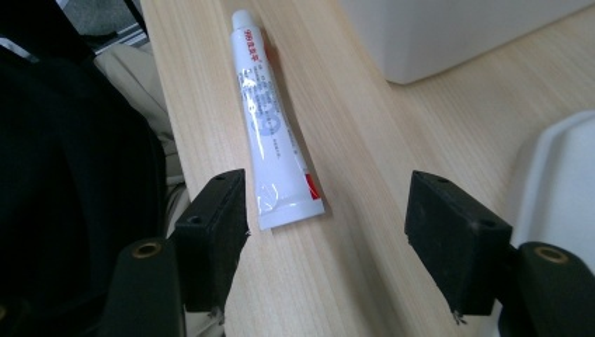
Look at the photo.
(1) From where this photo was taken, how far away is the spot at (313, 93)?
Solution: 181 millimetres.
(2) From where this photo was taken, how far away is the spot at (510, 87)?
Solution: 156 millimetres.
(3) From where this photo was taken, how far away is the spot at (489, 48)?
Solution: 154 millimetres.
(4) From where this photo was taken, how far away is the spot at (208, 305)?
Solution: 71 millimetres.
